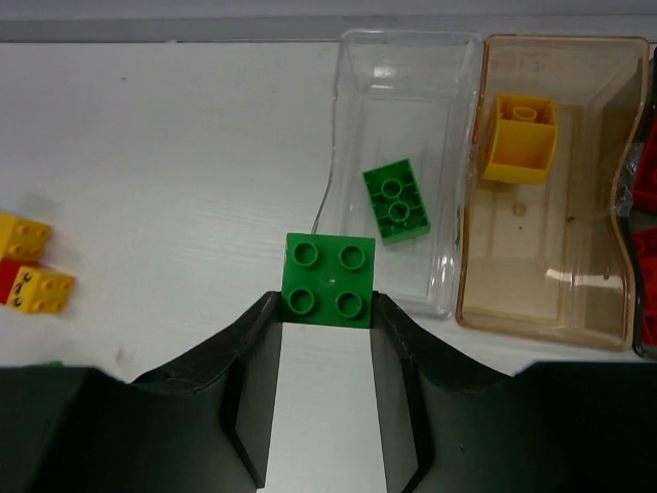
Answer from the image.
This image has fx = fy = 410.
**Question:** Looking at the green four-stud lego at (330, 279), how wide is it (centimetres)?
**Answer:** 3.1 cm

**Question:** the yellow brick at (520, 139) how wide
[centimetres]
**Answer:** 3.3 cm

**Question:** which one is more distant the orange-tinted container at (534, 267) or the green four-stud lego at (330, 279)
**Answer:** The orange-tinted container

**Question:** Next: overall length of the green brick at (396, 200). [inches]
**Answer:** 1.9 in

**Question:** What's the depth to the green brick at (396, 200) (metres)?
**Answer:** 0.258 m

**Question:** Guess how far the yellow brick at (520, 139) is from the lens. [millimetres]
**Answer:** 225 mm

